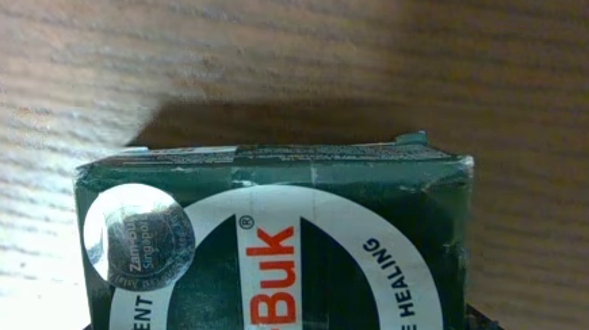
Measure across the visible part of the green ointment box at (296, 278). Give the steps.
Physical size ≈ 5.8 cm
Edges: (86, 283), (465, 275)
Size in the image = √((465 - 86)² + (283 - 275)²) = 379 px
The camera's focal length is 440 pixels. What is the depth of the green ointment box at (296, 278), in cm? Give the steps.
Depth = focal length × physical size / size in the image = 440 × 5.8 / 379 = 6.7 cm
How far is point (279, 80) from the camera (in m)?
0.088
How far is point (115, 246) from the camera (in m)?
0.067
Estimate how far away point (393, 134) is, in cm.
9.0
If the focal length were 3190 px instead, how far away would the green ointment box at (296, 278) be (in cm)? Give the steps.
Depth = focal length × physical size / size in the image = 3190 × 5.8 / 379 = 48.8 cm
